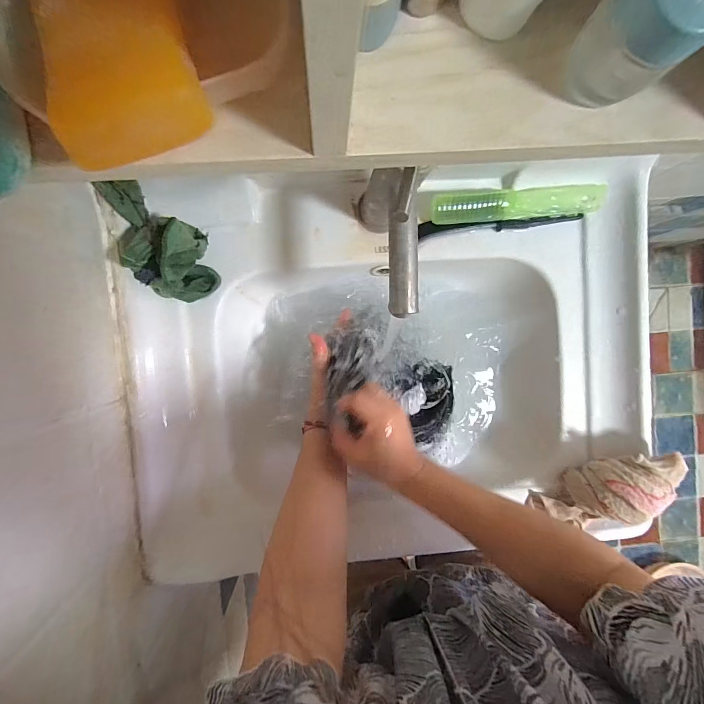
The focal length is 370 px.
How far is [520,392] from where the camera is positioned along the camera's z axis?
0.510 metres

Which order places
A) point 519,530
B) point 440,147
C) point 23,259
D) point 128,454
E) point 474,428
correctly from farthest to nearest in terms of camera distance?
point 474,428
point 128,454
point 519,530
point 23,259
point 440,147

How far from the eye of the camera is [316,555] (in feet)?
1.185

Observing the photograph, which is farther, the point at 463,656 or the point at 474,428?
the point at 474,428

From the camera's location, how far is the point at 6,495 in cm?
25.9

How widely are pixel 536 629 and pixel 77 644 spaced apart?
379 millimetres

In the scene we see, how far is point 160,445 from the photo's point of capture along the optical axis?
0.423 m

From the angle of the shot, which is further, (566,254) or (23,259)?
(566,254)

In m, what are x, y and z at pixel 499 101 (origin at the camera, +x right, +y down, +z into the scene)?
(0.076, -0.129, 0.192)

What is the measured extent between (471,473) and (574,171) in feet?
1.311

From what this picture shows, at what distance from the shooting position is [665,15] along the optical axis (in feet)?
0.464

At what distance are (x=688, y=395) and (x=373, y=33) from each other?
1.652 m

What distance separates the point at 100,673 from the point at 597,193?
0.724 meters

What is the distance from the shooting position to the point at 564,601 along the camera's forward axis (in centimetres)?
33.9

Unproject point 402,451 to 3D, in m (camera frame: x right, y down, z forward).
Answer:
(0.053, 0.105, 0.394)

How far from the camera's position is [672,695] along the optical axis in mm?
188

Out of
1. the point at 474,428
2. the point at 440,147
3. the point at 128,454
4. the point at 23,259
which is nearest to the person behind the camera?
the point at 440,147

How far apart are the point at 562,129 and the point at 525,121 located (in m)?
0.020

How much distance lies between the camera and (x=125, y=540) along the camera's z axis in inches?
15.82

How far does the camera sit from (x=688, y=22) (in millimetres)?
143

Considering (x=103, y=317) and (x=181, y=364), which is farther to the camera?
(x=181, y=364)

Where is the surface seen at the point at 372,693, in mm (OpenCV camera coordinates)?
(15, 253, 277)

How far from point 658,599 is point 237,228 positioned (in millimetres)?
499
